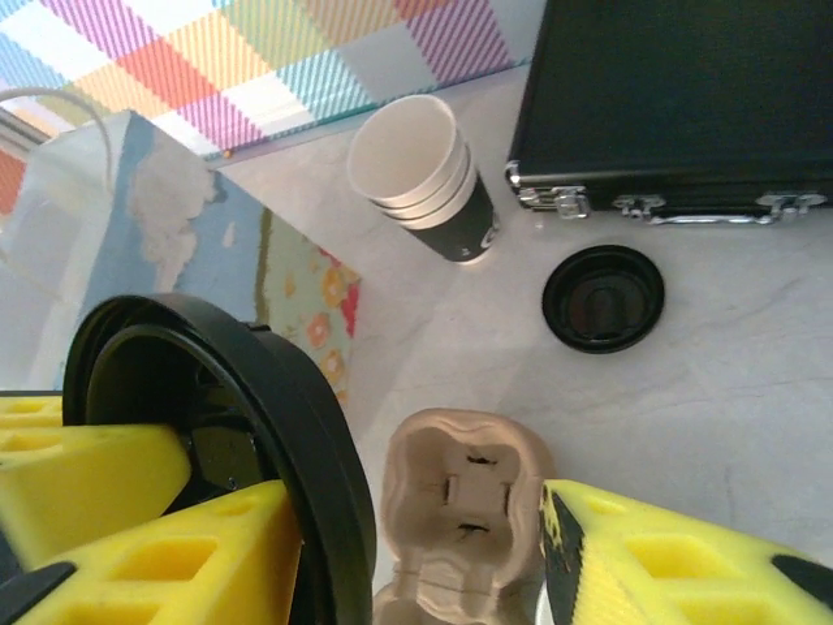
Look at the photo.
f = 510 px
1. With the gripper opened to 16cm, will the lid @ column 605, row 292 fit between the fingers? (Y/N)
Y
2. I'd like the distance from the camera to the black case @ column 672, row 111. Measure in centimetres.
It's roughly 36.3cm from the lens.
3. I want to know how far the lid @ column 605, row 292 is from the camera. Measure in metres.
It's roughly 0.402m from the lens.
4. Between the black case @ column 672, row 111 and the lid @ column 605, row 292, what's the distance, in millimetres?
Just about 138mm.
